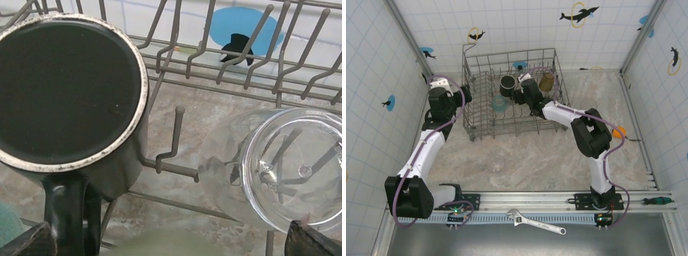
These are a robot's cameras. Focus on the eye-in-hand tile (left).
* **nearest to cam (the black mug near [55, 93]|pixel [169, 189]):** black mug near [55, 93]
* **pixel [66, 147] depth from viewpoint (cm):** 12.0
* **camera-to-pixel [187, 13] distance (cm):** 35.0
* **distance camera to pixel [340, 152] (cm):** 13.2
